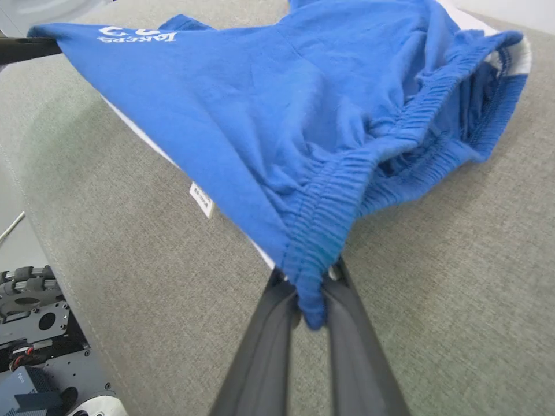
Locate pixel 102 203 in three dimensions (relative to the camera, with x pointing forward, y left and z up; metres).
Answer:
(0.227, 0.130, 0.004)

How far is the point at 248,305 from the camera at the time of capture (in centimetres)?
15.8

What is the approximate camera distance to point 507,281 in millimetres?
128

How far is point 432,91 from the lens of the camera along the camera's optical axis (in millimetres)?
137

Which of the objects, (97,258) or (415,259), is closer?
(415,259)

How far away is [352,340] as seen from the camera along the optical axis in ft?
0.199

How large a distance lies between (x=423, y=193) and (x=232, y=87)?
0.134m

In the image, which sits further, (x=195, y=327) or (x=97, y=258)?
(x=97, y=258)

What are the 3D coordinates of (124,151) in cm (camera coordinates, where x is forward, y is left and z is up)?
(24.2, 12.2, 4.5)

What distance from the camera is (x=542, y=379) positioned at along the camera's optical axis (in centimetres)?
10.8

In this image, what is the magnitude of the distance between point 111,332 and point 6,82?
14.23 inches

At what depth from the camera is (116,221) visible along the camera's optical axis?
215 mm

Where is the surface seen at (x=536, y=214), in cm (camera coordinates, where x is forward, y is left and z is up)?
(14.0, -14.2, -0.3)

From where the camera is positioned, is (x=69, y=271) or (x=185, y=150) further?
(x=69, y=271)

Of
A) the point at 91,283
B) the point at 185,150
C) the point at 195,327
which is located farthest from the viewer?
the point at 91,283

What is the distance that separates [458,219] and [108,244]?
225 mm

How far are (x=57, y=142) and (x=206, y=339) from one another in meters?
0.237

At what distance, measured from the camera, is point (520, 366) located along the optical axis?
0.112 m

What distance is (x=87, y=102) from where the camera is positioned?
0.952ft

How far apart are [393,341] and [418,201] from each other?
78 millimetres

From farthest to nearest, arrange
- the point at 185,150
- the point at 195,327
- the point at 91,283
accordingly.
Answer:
the point at 91,283, the point at 195,327, the point at 185,150

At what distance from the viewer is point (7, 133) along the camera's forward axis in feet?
1.002

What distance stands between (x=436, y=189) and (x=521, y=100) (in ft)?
0.362
